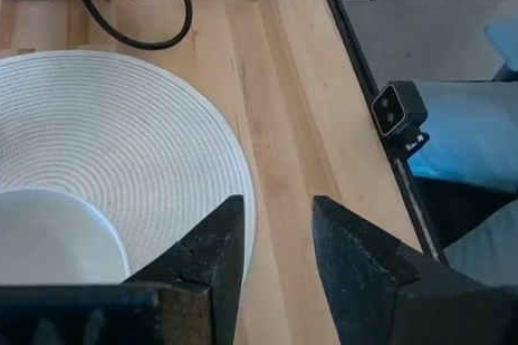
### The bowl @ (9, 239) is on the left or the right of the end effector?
left

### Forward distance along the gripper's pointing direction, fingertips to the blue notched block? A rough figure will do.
blue notched block not visible

